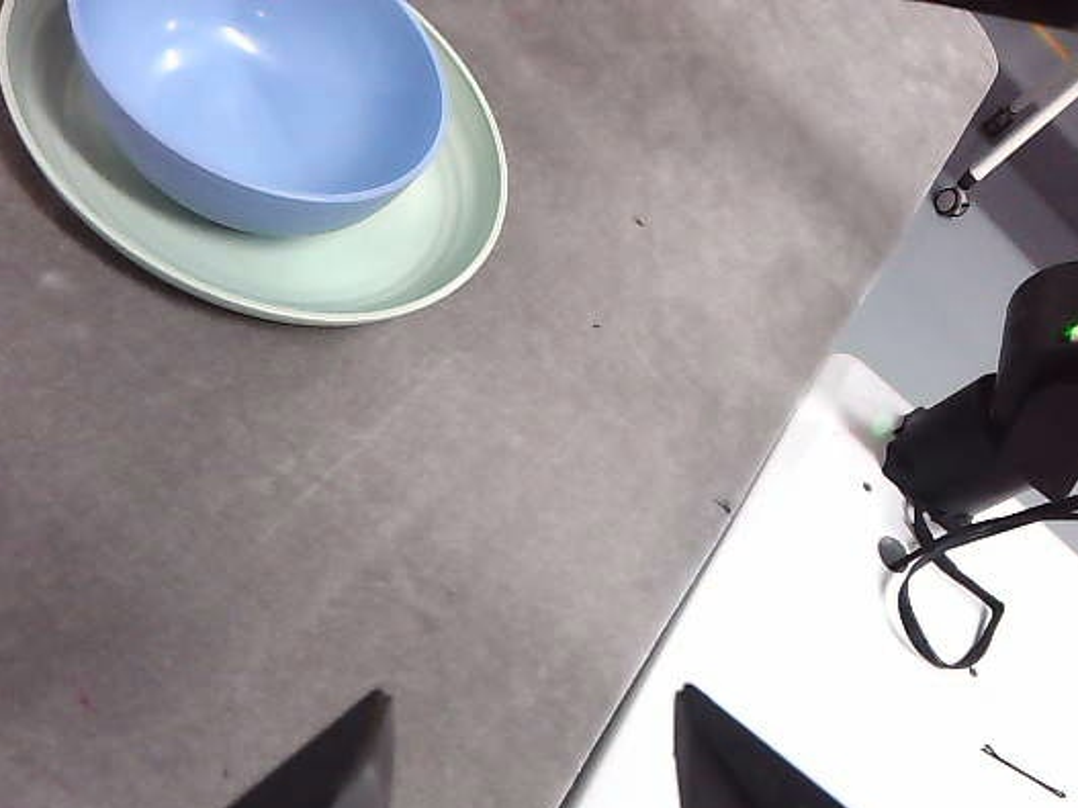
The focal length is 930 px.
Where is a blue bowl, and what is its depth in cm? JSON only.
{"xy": [283, 117], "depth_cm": 39.7}
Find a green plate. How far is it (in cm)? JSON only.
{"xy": [401, 260], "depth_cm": 40.2}
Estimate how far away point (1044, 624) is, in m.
0.515
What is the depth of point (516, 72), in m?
0.492
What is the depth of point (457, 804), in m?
0.324
